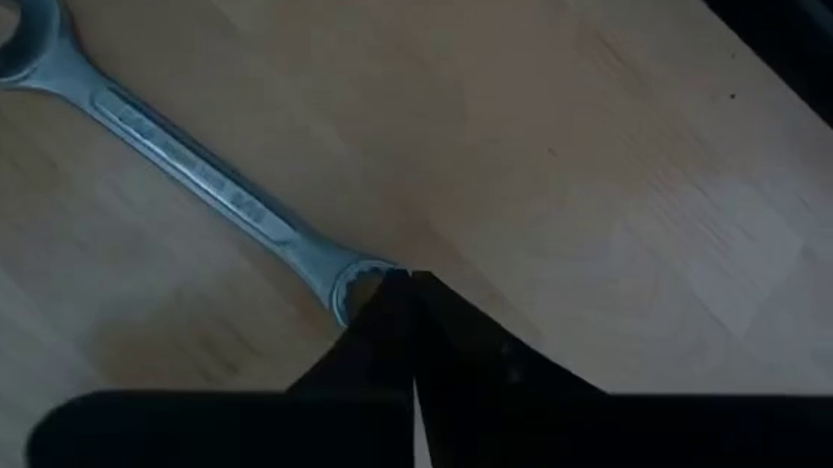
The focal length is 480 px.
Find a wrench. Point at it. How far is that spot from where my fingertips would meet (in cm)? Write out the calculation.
Where the fingertips would meet: at (408, 285), depth ≈ 10.9 cm
Wrench: at (37, 62), depth ≈ 12.2 cm
Ahead = object depth − fingertip depth = 12.2 − 10.9 = 1.3 cm
Right of the fingertips ≈ -9.4 cm
Down from the fingertips ≈ -5.5 cm
Straight-line distance = √(ahead² + right² + down²) = √(1.3² + (-9.4)² + (-5.5)²) = 11.0 cm
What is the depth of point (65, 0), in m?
0.132
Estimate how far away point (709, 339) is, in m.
0.145
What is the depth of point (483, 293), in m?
0.136
